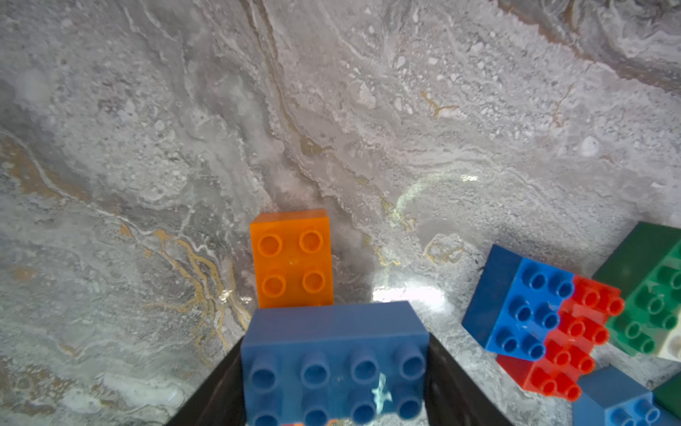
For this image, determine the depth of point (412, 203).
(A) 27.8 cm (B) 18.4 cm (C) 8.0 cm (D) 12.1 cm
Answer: D
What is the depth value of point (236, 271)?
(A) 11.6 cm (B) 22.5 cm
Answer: A
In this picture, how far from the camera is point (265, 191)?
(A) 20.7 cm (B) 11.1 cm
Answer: B
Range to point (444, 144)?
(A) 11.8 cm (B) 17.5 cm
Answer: A
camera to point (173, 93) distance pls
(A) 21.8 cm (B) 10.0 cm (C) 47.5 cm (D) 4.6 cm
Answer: B
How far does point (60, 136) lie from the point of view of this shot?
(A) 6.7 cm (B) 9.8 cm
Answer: B
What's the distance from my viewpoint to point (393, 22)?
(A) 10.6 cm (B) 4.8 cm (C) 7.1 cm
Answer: A
